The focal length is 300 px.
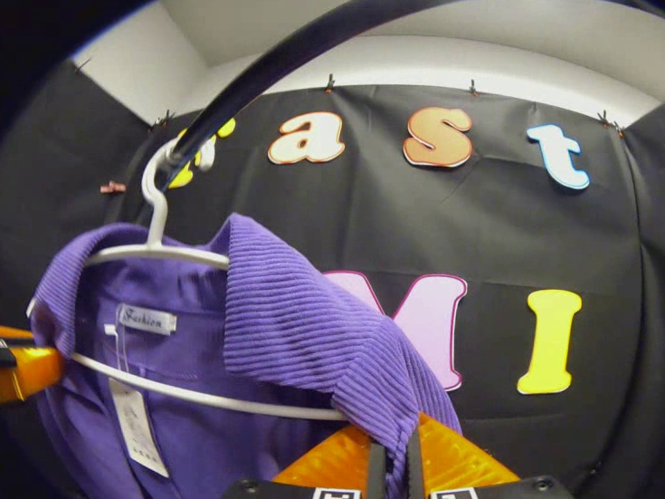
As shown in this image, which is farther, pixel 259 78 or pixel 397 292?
pixel 397 292

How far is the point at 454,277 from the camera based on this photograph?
609 millimetres

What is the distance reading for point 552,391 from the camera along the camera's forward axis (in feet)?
1.531

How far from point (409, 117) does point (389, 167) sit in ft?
0.748

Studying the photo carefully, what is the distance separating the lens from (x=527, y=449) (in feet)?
1.402

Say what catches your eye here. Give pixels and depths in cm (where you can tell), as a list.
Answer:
- purple ribbed garment (303, 331): 12.0 cm
- white hanger (154, 254)
- black rail (321, 32)

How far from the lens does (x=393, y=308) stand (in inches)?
24.36

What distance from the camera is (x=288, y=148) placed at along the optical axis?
813mm

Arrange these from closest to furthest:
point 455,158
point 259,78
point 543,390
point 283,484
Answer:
1. point 283,484
2. point 259,78
3. point 543,390
4. point 455,158

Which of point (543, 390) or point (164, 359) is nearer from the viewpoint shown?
point (164, 359)

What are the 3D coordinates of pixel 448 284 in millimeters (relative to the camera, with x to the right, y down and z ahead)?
(258, 88, 606)

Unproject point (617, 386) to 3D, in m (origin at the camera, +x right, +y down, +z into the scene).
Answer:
(0.762, 0.409, 0.409)

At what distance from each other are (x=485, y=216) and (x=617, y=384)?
2.222 feet

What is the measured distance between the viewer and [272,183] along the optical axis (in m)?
0.783

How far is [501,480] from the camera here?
5.1 centimetres

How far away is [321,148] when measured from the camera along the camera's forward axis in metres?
0.791

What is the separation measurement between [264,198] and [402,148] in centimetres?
40.4

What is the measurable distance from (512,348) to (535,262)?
24.8cm
